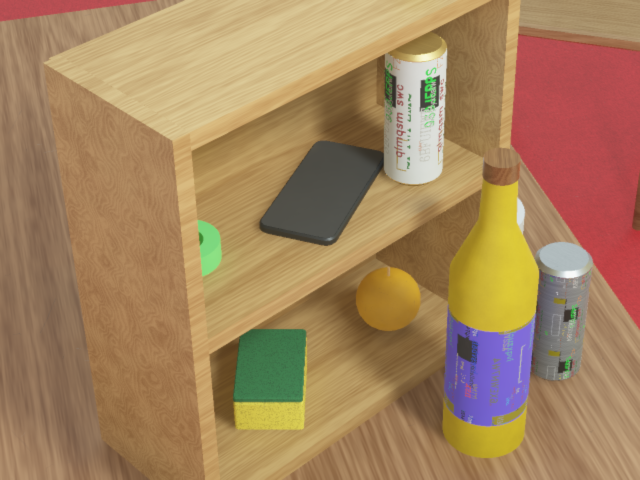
Would the bottle at x=490, y=321 make it through a 0.4 ft-wide passage?
=> yes
